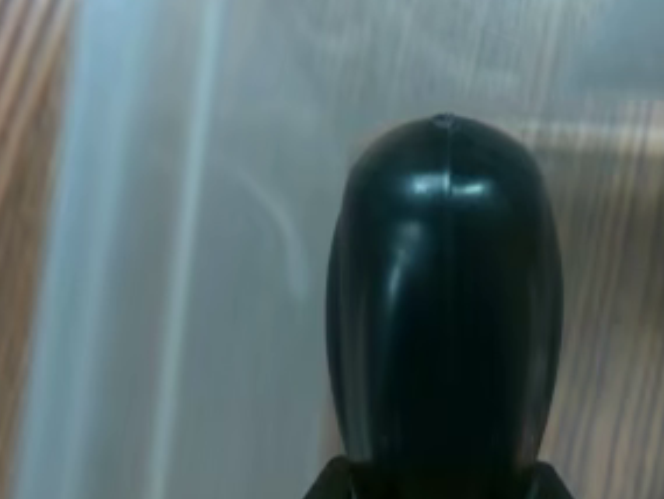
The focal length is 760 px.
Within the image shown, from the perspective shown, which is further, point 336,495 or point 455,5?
point 455,5

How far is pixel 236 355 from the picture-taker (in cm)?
15.9

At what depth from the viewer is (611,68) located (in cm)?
15.3

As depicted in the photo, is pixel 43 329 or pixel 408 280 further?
pixel 43 329

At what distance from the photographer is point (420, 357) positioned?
0.246ft

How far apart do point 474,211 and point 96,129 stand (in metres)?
0.112

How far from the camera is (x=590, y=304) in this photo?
0.152 metres

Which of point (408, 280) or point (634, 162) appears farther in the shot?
point (634, 162)

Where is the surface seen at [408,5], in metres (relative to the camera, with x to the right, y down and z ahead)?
(0.017, -0.052, 0.158)

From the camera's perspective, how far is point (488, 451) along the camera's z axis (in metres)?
0.076

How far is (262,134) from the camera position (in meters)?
0.160

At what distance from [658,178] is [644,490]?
65 millimetres

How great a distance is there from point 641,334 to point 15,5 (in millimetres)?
148

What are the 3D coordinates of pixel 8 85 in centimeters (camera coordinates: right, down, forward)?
(-6.6, -3.4, 16.6)

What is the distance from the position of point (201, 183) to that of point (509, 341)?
9.9cm

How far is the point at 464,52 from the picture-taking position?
0.513ft

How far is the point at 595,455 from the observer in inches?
5.93

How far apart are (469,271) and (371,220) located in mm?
11

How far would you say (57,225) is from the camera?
16.4 cm

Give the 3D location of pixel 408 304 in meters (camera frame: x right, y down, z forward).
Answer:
(0.008, 0.005, 0.075)

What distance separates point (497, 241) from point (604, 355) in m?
0.090
